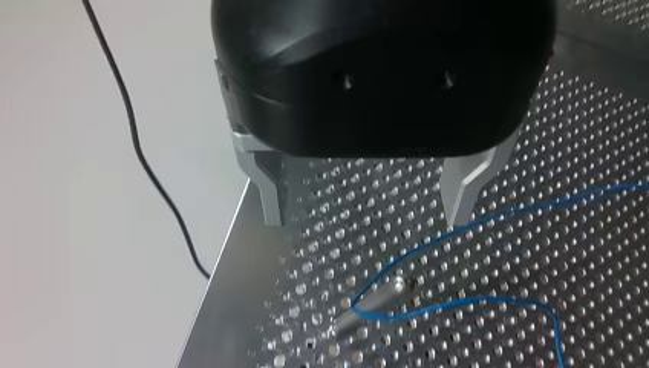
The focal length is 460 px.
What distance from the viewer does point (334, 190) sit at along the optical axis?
1.431 feet

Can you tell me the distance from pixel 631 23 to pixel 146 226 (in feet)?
2.198

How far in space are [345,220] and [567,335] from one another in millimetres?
229

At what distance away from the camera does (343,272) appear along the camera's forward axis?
407mm

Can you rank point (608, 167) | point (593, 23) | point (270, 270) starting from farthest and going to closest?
point (593, 23)
point (608, 167)
point (270, 270)

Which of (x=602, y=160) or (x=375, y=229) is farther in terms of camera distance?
(x=602, y=160)

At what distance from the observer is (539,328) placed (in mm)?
425

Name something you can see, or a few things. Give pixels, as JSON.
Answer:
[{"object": "plain post", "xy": [378, 299]}]

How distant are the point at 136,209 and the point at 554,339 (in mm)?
405

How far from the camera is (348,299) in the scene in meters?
0.398

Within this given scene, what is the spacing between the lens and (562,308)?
438mm

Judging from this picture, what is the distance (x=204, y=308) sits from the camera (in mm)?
371

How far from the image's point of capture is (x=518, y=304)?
430 millimetres

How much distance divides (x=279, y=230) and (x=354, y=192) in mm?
82

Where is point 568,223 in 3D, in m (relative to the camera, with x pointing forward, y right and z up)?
(0.478, 0.245, -0.025)

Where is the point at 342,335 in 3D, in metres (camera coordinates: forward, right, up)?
(0.386, 0.010, -0.113)

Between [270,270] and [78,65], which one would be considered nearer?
[270,270]

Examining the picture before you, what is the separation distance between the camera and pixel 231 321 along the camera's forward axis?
0.372 meters
